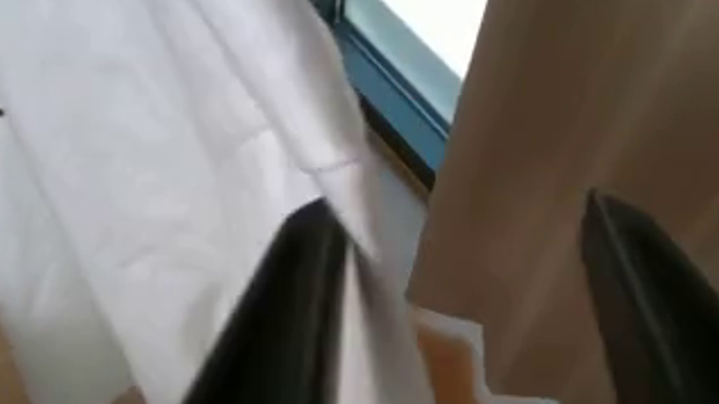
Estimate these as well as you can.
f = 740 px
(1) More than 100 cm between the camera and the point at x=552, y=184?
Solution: nope
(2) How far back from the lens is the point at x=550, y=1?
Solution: ~69.1 cm
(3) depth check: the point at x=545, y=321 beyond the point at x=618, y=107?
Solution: yep
